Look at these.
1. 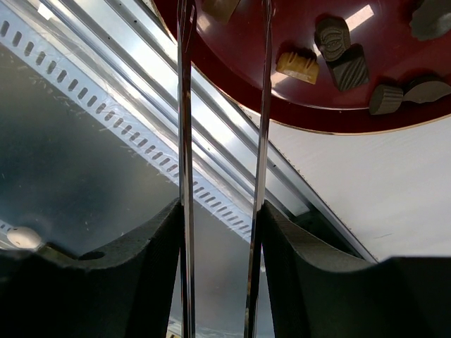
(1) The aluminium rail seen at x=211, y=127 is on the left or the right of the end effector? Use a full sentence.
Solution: Compared with the jaws, the aluminium rail seen at x=211, y=127 is off to the left.
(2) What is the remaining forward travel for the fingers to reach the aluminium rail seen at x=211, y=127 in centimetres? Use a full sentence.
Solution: Only counting the approach direction, the aluminium rail seen at x=211, y=127 is forward of the fingertip plane by 13.1 centimetres.
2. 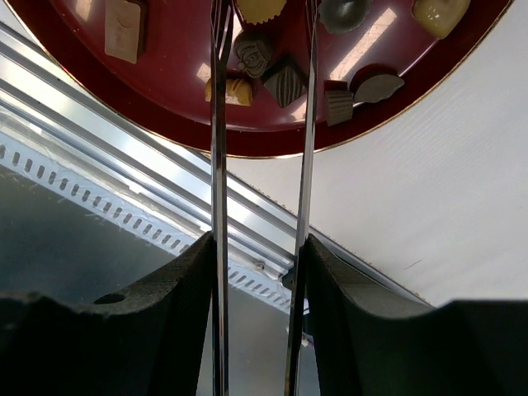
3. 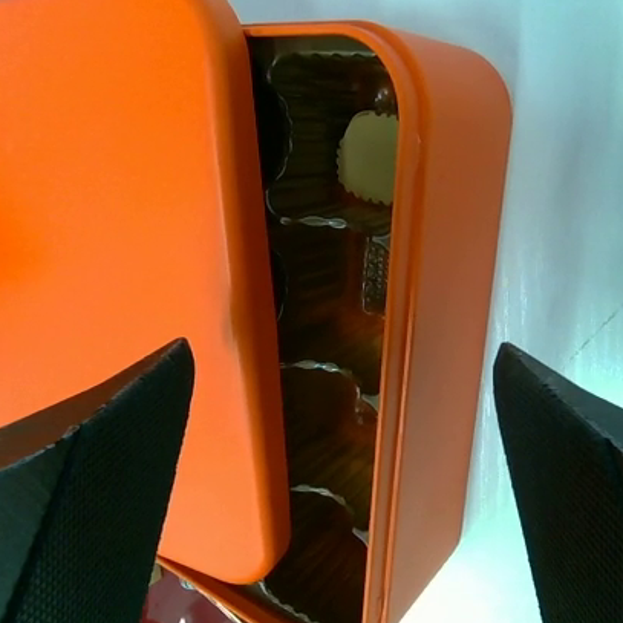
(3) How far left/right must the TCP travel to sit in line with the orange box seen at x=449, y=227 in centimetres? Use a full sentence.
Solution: The left-right offset of the orange box seen at x=449, y=227 with respect to the end effector is 2.5 centimetres to the right.
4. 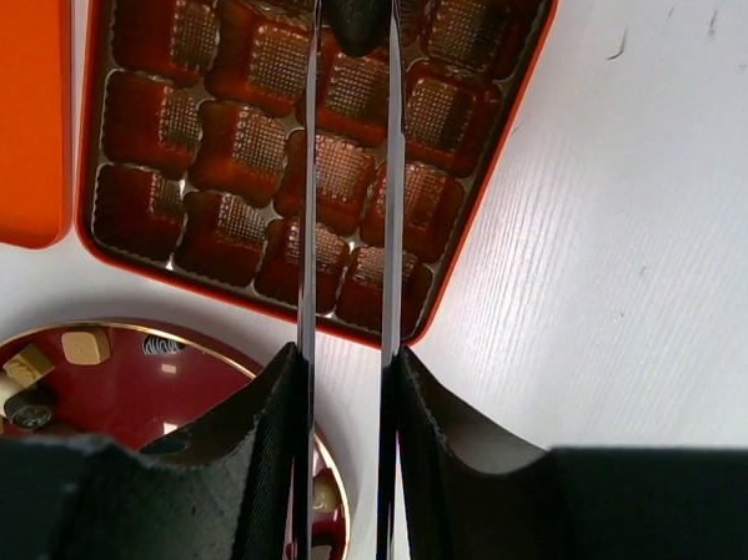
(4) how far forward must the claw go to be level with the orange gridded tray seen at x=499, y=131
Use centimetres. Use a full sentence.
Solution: Measured along the approach axis, the fingertips are short of the orange gridded tray seen at x=499, y=131 by 10.3 centimetres.
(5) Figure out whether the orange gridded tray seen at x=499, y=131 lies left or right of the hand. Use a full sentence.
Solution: For alignment with the orange gridded tray seen at x=499, y=131, the direction of travel is right.
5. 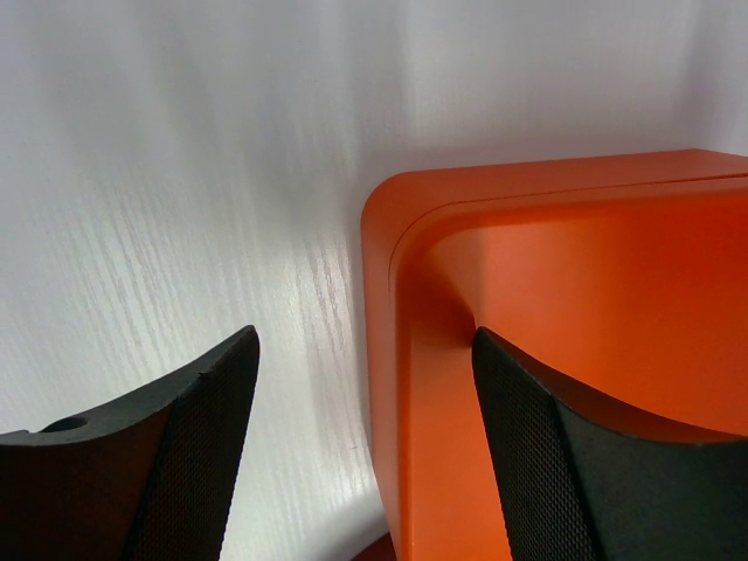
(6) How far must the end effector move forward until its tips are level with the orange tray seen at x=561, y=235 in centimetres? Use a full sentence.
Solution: Depth-wise, along the approach, the orange tray seen at x=561, y=235 lies in front of the fingers by 2.0 centimetres.
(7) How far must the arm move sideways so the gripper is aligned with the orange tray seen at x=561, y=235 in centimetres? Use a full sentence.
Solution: In the left-right direction, the orange tray seen at x=561, y=235 is displaced from the claw by 6.1 centimetres to the right.
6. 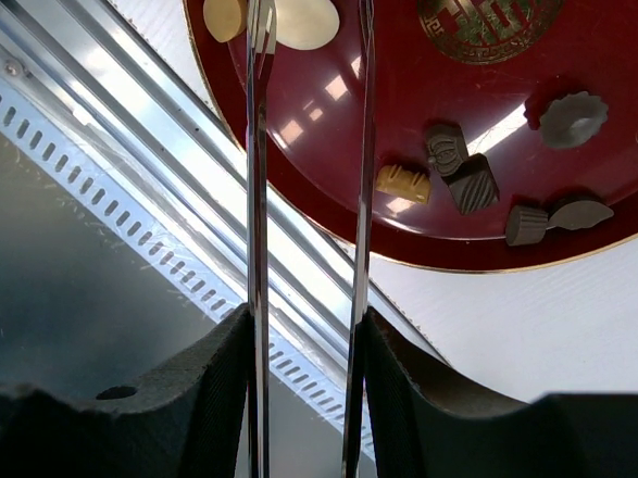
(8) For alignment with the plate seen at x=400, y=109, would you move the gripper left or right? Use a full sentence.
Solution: Relative to my fingers, the plate seen at x=400, y=109 is on my right.
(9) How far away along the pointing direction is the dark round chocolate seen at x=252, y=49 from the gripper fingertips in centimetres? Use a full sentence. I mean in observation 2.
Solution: The dark round chocolate seen at x=252, y=49 lies ahead of the gripper tips, along the gripper axis, by 11.8 centimetres.
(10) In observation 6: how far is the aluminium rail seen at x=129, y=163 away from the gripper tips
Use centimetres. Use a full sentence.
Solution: The aluminium rail seen at x=129, y=163 is located 21.0 centimetres from the end effector's fingertips.
